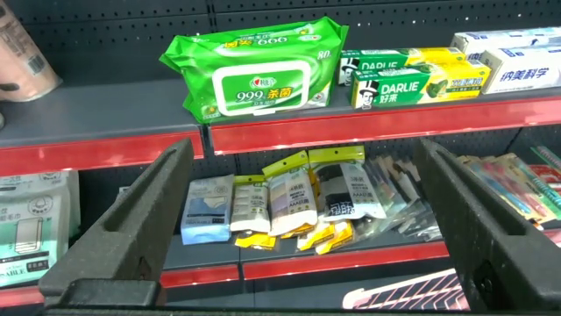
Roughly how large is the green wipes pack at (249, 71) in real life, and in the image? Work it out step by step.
True size ~ 17.6 cm
Edge pixels: (186, 80), (337, 60)
Size in the image = sqrt((337 - 186)**2 + (80 - 60)**2) = 152 px
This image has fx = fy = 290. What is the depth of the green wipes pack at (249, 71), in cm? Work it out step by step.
Distance = focal length * true size / size in the image = 290 * 17.6 / 152 = 33.6 cm
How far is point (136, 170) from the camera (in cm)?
82.2
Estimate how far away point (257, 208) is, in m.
0.748
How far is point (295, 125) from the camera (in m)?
0.385
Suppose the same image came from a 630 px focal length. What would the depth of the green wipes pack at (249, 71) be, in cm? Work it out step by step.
Distance = focal length * true size / size in the image = 630 * 17.6 / 152 = 72.9 cm
